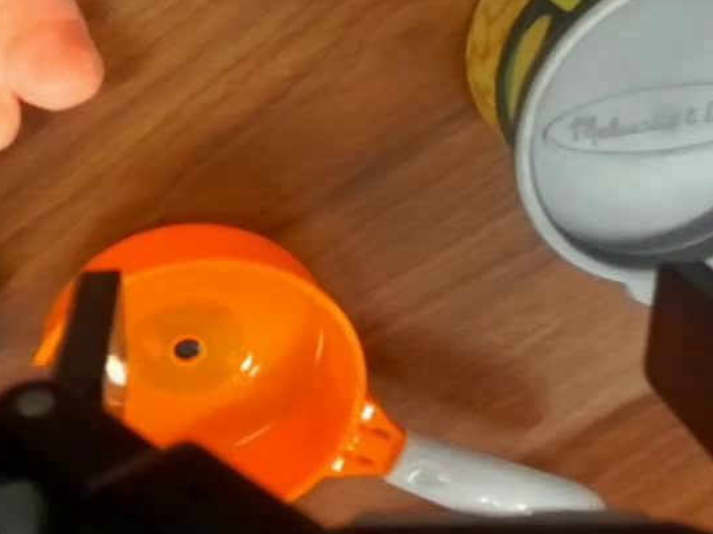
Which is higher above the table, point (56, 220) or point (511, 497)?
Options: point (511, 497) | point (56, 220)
point (511, 497)
